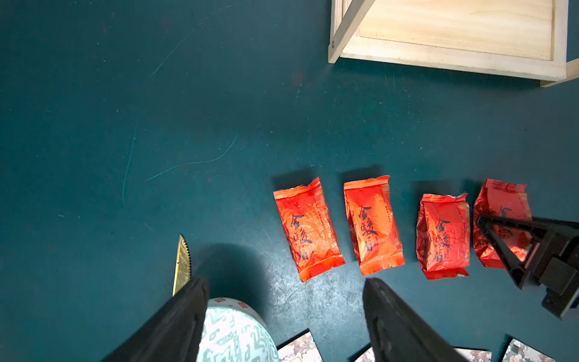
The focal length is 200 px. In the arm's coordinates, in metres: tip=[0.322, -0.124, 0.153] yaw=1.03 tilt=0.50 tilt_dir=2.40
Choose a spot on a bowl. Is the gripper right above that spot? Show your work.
Bowl: at (231, 335)
Going straight down, the gripper lands at: (272, 223)
Error right in the picture ≈ -0.047 m
Error up in the picture ≈ -0.114 m
Picture right, in the arm's axes = (cos(yaw), sin(yaw)) = (cos(1.03), sin(1.03)) = (0.515, 0.857)
Picture up, in the arm's axes = (-sin(yaw), cos(yaw)) = (-0.857, 0.515)
Move = error right · picture right + error up · picture up = -0.047 · (0.515, 0.857) + (-0.114) · (-0.857, 0.515) = (0.073, -0.099) m
Goal = tip + move = (0.322, -0.124) + (0.073, -0.099) = (0.395, -0.223) m
Distance to move = √(0.073² + (-0.099)²) = 0.123 m
Lined up (within 0.02 m)? 0.123 ≥ 0.02, so no
